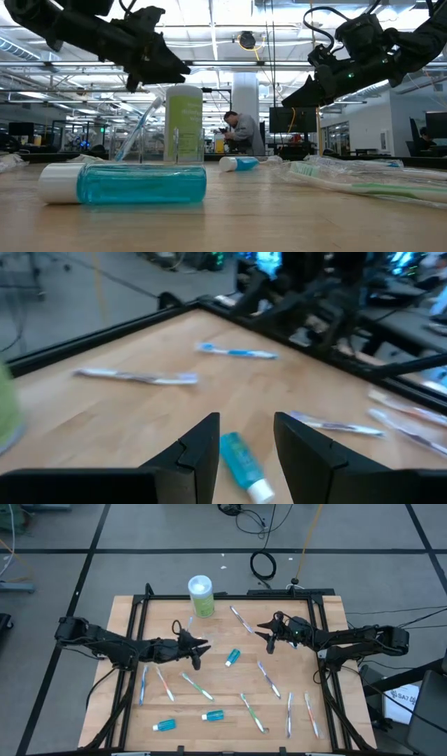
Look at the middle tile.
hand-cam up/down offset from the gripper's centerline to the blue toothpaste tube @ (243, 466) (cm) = down: 12.5
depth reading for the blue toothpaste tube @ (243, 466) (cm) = 25.8
